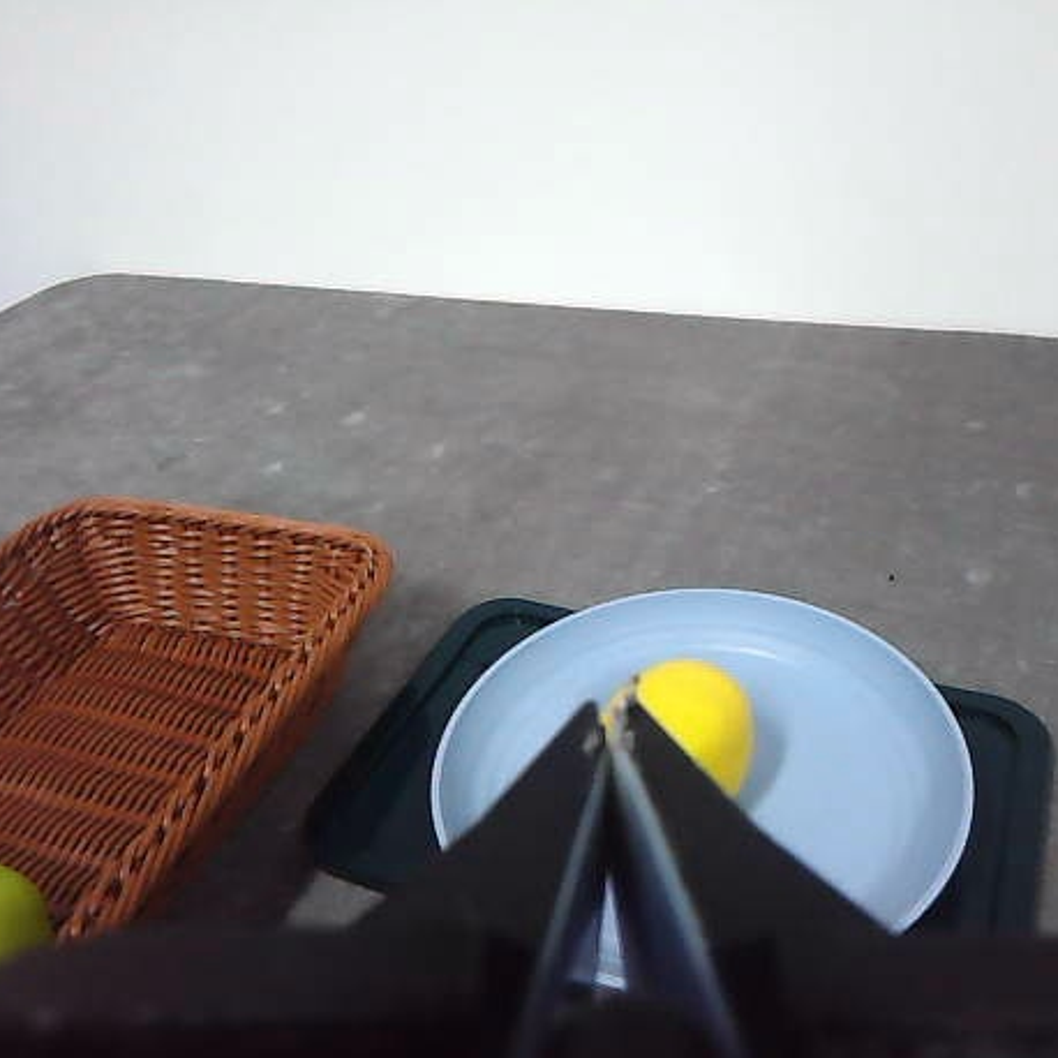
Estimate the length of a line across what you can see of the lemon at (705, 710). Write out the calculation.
Real size ≈ 4.7 cm
Endpoints: (660, 664), (750, 756)
Size in the image = √((750 − 660)² + (756 − 664)²) = 129 px
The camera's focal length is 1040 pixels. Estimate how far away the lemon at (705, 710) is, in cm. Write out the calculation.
Depth = focal length × real size ÷ size in the image = 1040 × 4.7 ÷ 129 = 37.9 cm
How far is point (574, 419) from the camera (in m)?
0.671
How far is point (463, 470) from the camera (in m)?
0.631
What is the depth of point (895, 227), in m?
0.704
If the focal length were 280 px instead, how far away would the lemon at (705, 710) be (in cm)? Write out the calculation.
Depth = focal length × real size ÷ size in the image = 280 × 4.7 ÷ 129 = 10.2 cm
